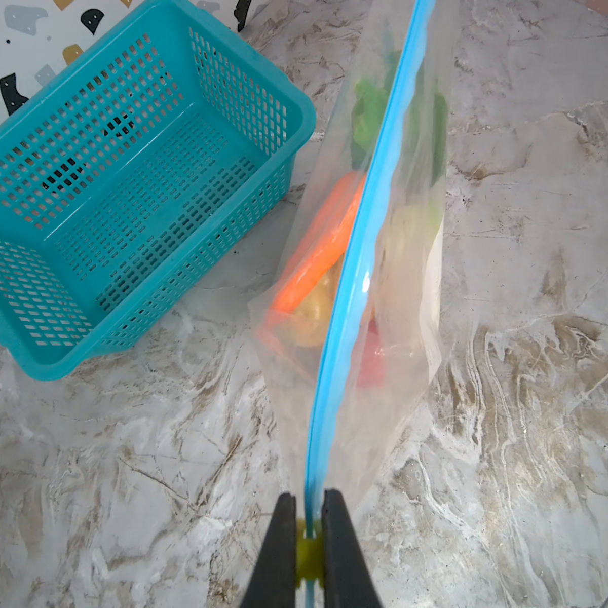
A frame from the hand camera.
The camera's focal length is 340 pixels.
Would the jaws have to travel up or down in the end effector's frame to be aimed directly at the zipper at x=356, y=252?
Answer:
Up.
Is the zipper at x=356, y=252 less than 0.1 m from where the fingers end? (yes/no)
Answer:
Yes.
